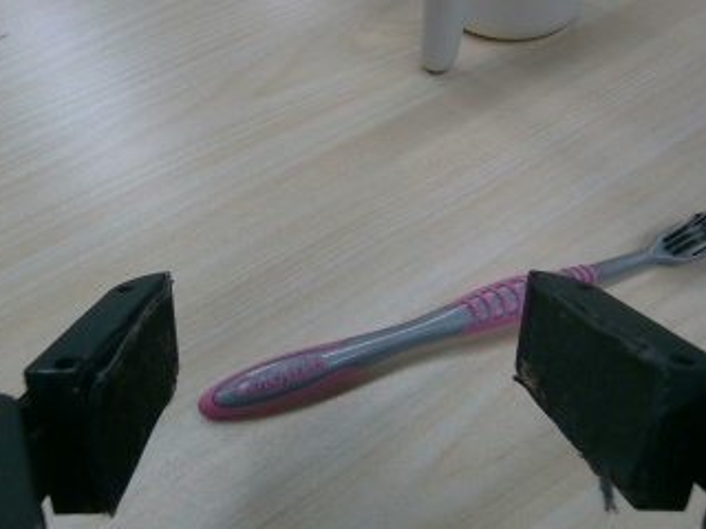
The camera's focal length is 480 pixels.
Question: Would you say the surface at x=87, y=450 is behind the surface at x=369, y=247, depth-wise, from the camera's view? Write 1 for yes and 0 for no.
Answer: 0

Question: How far away does the surface at x=460, y=400 sit from the point where this was shot (millimeters)?
Answer: 140 millimetres

Question: what depth is the surface at x=398, y=221 at
Answer in millimeters.
Answer: 179 millimetres

Question: From this vantage point, how far off is the surface at x=62, y=47 (millimeters)?
Answer: 252 millimetres

Question: The surface at x=667, y=170 and the surface at x=296, y=31: which one is nearer to the camera?
Answer: The surface at x=667, y=170

Question: I need the actual distance from the surface at x=62, y=47 to the surface at x=296, y=31, not the on-screen one. Answer in millimeters.
Answer: 132 millimetres

